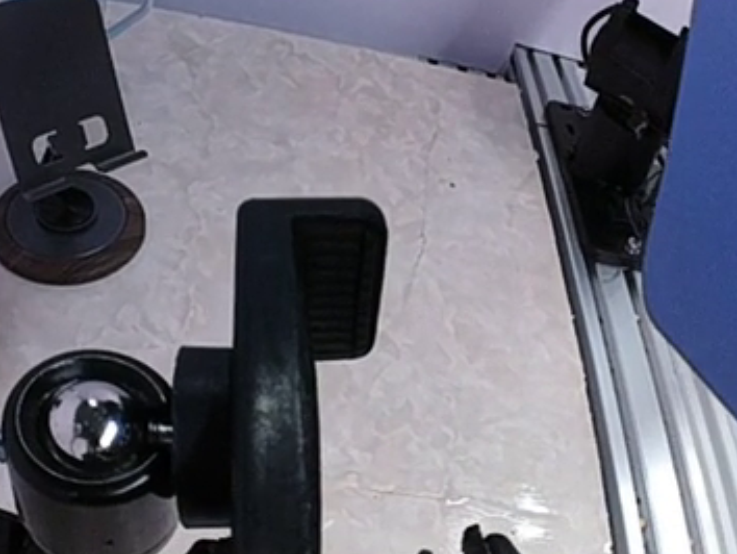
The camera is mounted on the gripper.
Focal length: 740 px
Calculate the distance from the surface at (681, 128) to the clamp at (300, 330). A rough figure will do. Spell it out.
Seven centimetres

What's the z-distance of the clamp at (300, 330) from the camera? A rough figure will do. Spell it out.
Ten centimetres

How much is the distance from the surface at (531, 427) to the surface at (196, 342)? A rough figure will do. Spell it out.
Eighteen centimetres

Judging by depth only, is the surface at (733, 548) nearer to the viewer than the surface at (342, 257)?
No

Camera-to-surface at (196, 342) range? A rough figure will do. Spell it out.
Thirty-seven centimetres

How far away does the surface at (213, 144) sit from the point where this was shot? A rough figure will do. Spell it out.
Forty-nine centimetres

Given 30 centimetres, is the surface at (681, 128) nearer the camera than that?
Yes

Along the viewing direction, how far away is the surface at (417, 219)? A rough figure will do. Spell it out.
Forty-eight centimetres

